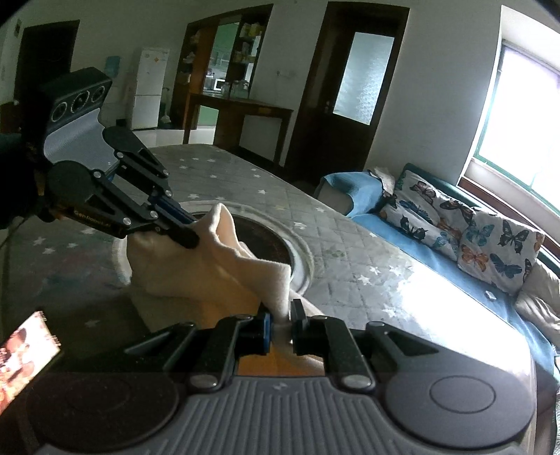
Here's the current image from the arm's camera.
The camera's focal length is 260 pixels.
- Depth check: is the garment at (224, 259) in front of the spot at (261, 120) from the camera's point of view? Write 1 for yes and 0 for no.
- 1
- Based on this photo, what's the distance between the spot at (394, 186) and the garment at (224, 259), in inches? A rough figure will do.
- roughly 71 inches
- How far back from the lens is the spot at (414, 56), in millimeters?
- roughly 1433 millimeters
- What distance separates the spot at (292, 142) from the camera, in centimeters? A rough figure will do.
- roughly 252 centimeters
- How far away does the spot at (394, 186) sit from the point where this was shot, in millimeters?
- roughly 1697 millimeters
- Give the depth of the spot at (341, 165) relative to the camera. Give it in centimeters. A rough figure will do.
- roughly 241 centimeters
